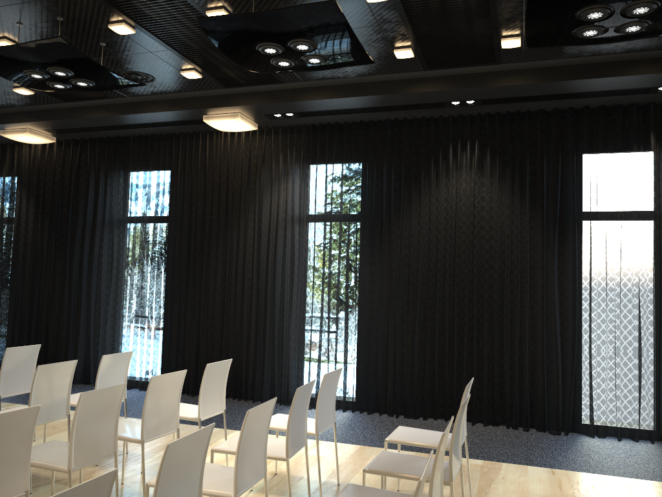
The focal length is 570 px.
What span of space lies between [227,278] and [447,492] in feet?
13.1

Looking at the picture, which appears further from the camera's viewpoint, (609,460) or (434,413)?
(434,413)

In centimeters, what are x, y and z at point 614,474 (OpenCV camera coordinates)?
(235, 187, 476)

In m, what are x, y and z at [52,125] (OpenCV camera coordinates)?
(-3.75, -1.65, 7.72)

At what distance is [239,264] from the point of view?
724 centimetres

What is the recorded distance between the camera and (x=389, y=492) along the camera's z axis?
2850 mm

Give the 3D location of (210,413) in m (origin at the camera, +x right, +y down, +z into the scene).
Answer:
(-0.94, 1.28, 4.45)

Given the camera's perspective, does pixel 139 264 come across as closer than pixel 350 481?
No

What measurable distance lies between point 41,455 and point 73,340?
5.16 meters

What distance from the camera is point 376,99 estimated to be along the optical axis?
6.22 meters

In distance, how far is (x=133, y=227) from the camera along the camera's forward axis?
25.7ft

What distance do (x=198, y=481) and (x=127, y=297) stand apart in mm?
5726

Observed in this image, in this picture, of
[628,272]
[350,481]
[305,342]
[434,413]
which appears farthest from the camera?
[305,342]

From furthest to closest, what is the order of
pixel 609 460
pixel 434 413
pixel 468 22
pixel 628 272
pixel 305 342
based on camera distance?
pixel 305 342
pixel 434 413
pixel 628 272
pixel 609 460
pixel 468 22

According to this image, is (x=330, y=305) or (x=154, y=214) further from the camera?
(x=154, y=214)

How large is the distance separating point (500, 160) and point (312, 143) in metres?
2.25

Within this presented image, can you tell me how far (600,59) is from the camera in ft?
17.6

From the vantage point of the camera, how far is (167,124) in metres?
7.49

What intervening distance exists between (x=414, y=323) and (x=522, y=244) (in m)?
1.49

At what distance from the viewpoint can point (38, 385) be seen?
4.04 metres

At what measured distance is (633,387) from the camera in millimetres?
5789

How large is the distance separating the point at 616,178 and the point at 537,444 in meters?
2.83

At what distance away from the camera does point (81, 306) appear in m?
7.97
